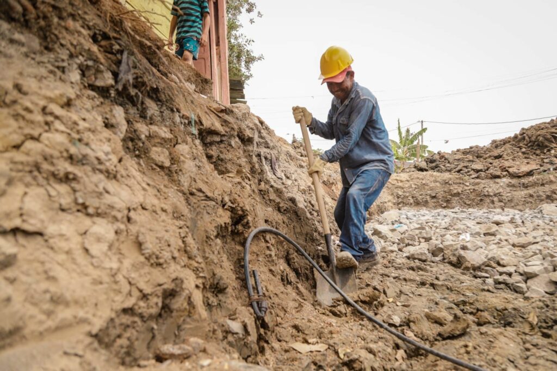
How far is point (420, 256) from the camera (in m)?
4.000
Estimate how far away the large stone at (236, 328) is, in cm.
183.0
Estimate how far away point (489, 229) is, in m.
4.617
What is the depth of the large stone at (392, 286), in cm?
309.4
